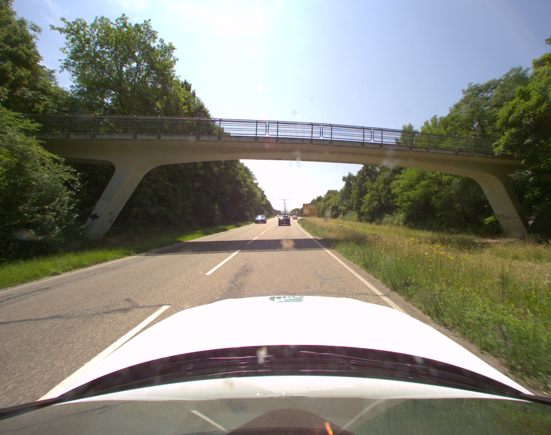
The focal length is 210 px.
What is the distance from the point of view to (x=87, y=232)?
10.7 m

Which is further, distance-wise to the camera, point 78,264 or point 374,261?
point 78,264

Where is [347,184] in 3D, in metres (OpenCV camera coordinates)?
(23.19, -10.32, 67.75)

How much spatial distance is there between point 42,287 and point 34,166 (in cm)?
695

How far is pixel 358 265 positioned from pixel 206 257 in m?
5.28

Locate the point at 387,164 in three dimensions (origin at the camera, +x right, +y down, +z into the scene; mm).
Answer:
(8454, -3995, 15898)

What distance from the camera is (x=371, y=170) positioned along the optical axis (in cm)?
4692

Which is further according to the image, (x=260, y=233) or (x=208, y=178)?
(x=208, y=178)

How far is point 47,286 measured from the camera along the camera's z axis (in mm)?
5079

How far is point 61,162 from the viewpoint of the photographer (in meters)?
8.88

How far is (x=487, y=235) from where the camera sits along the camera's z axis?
56.9 feet

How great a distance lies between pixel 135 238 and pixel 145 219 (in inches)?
195

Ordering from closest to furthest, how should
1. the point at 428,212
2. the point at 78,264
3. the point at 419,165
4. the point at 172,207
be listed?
1. the point at 78,264
2. the point at 419,165
3. the point at 172,207
4. the point at 428,212

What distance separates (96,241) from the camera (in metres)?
12.0

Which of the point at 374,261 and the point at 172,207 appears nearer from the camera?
the point at 374,261

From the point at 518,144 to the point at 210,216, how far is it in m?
29.0

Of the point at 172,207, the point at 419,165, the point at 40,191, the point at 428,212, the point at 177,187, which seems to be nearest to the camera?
the point at 40,191

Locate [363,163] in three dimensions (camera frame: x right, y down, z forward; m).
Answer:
(7.08, -4.29, 16.98)

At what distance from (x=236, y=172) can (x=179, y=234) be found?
27525 millimetres

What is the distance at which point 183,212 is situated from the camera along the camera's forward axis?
23.1m

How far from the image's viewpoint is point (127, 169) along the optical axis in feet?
42.6

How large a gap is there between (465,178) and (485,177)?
3.36 metres

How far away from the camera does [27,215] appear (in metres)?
8.03
